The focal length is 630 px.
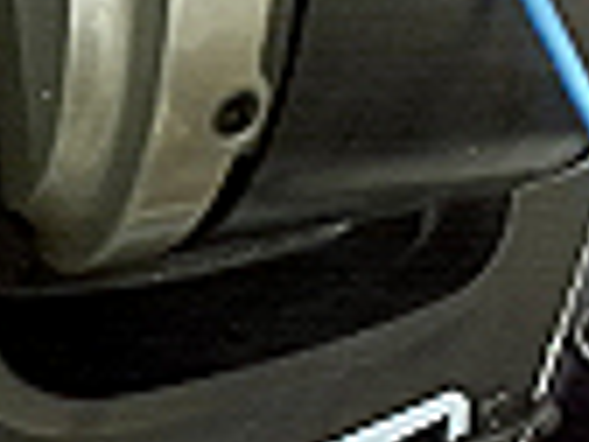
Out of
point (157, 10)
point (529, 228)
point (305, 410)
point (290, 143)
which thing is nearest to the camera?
point (157, 10)

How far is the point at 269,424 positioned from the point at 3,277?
3.87 inches

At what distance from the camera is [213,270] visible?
236mm

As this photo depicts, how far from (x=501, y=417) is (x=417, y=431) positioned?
0.06 m

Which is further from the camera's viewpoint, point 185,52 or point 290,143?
point 290,143

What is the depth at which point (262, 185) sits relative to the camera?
0.354 feet

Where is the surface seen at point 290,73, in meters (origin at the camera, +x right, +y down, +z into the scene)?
(-0.001, -0.022, 0.095)

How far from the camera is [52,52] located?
9.2 centimetres

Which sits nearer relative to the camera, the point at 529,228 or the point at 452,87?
the point at 452,87

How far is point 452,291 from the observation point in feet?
0.76

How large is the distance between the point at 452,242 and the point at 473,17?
0.15 meters

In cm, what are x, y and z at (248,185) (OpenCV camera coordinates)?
(-0.8, -0.6, 10.6)

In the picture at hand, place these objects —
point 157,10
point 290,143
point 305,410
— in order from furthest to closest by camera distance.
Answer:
point 305,410, point 290,143, point 157,10

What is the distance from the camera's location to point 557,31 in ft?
0.36

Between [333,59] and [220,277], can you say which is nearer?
[333,59]

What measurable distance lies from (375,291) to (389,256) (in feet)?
0.10

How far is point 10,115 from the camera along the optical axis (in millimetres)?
111

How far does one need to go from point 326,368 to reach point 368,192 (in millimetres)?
79

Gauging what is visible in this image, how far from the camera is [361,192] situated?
129mm

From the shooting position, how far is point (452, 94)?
0.396ft

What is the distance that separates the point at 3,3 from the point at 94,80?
0.109 feet

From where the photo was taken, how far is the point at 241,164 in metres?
0.10

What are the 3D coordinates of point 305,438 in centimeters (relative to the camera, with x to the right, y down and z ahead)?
(0.4, 7.7, 22.0)
